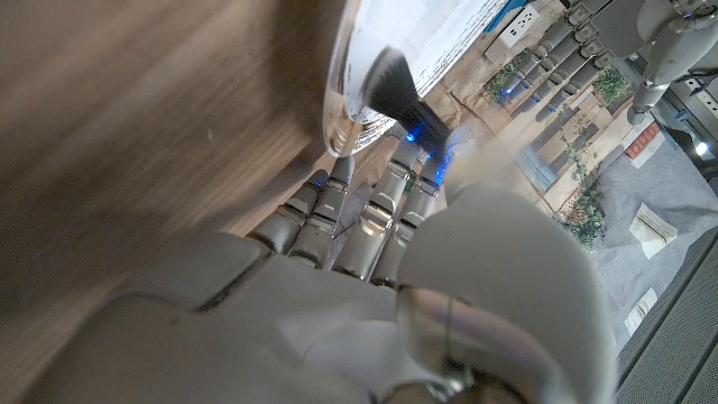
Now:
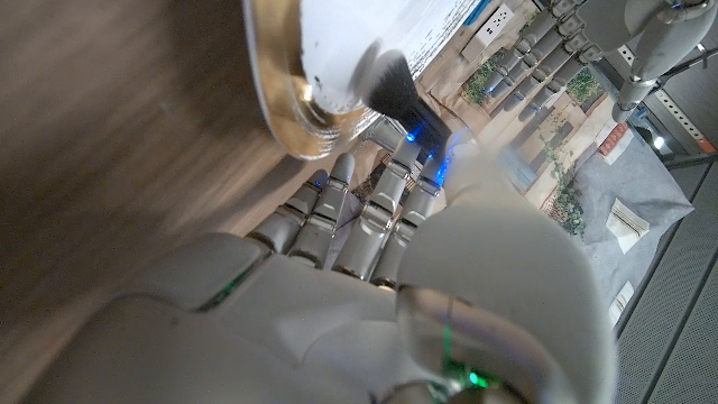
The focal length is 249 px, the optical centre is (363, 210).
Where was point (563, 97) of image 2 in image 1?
[589, 98]
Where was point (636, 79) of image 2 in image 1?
[649, 83]
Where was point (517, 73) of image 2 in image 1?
[534, 76]
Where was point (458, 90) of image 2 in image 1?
[480, 90]
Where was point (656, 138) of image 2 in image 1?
[699, 143]
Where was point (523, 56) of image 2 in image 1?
[540, 61]
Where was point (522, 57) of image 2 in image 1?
[539, 62]
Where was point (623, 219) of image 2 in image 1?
[648, 224]
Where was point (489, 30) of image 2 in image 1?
[513, 32]
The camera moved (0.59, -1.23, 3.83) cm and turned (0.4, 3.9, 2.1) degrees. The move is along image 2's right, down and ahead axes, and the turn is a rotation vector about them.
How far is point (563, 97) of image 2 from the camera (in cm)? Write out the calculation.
Same point in image 1: (589, 98)
Lens distortion: small, but non-square pixels can throw off triangulation
Depth by eye ≈ 79.4 cm
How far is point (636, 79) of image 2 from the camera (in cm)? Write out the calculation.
Same point in image 1: (649, 83)
Lens distortion: small, but non-square pixels can throw off triangulation
Depth by eye ≈ 27.2 cm
